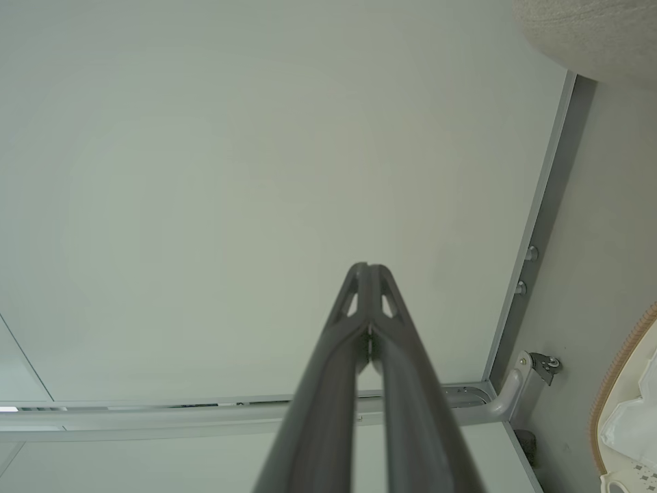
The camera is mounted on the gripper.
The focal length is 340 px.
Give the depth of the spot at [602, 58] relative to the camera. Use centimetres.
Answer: 22.4
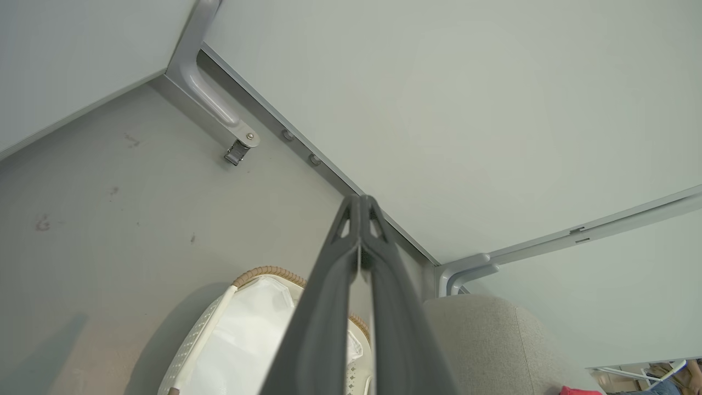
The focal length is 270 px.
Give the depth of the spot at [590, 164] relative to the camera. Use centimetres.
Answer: 57.1
